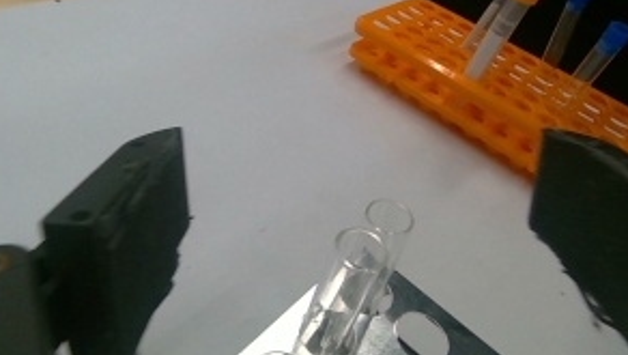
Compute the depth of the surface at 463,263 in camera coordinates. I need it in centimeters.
29.3
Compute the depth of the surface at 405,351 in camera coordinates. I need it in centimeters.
15.8
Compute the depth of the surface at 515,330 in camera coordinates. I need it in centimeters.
26.7
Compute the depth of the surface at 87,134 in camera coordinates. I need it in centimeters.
28.9
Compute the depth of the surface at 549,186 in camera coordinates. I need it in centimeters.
9.4
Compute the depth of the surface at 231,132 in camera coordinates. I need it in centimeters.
32.6
